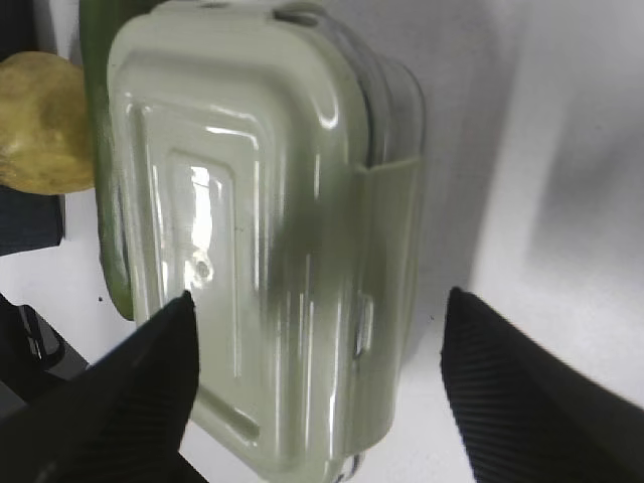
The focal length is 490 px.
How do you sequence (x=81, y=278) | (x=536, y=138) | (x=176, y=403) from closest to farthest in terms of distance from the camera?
(x=176, y=403), (x=536, y=138), (x=81, y=278)

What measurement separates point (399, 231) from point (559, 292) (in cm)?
5.3

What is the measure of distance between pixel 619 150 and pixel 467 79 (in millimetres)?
45

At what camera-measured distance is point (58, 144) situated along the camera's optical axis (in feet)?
0.78

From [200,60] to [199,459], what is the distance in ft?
0.91

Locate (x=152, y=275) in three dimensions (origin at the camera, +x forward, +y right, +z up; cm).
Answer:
(16.8, -5.8, -1.8)

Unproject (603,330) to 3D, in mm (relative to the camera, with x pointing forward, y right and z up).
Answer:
(139, 78, -30)

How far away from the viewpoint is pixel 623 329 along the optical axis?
5.33 inches

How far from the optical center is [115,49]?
0.15 m

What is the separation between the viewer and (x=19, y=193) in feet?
1.06

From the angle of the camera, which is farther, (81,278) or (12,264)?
(12,264)

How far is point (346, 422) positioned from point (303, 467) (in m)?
0.02

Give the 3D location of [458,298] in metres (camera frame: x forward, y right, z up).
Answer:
(0.113, 0.031, -0.017)

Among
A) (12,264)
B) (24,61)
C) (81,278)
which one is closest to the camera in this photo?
(24,61)

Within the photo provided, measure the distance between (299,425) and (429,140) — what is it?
95 mm

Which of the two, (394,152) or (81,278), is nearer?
(394,152)

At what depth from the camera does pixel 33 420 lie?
0.229 feet

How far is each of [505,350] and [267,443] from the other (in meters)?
0.09

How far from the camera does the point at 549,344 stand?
0.492ft

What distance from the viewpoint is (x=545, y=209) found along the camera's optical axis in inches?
5.54

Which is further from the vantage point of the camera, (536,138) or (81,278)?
(81,278)

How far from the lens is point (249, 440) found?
0.15 meters

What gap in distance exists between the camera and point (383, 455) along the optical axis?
8.21 inches
